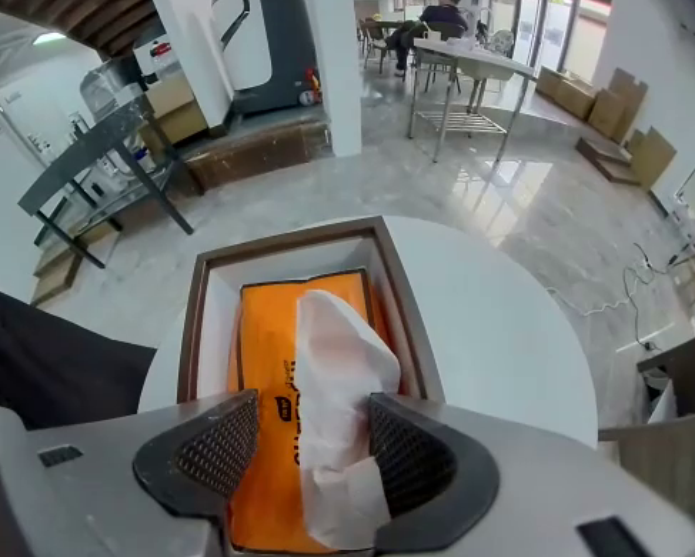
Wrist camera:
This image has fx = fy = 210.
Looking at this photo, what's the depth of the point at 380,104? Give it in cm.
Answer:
143.0 cm.
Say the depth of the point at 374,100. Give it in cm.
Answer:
148.9 cm.
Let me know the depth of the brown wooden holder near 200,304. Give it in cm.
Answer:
10.9 cm.
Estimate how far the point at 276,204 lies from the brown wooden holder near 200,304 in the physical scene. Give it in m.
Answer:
1.311 m.
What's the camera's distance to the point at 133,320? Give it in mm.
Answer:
882 mm.
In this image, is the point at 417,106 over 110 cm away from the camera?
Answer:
Yes.
